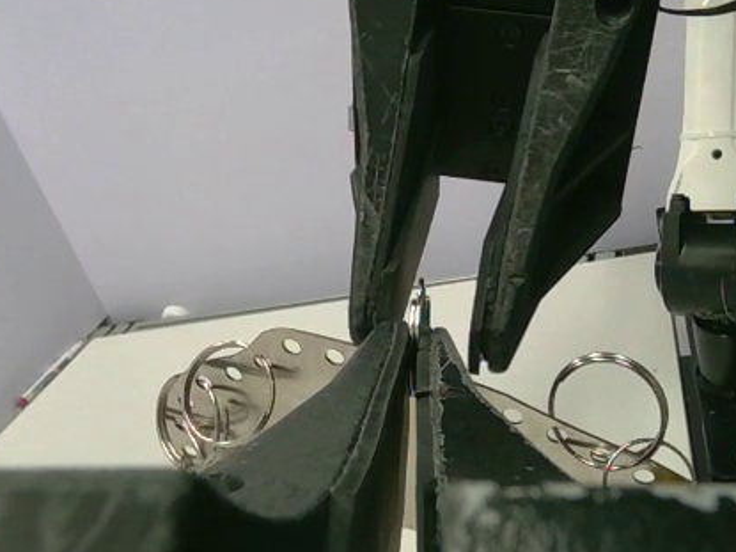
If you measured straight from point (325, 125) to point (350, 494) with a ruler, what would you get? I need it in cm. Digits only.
81.1
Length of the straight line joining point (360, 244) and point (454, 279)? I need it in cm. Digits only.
68.8
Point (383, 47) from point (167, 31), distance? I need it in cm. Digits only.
76.1
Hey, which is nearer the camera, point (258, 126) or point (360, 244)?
point (360, 244)
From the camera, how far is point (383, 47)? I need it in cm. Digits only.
16.4
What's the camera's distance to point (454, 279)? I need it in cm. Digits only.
84.3
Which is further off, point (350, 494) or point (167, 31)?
point (167, 31)
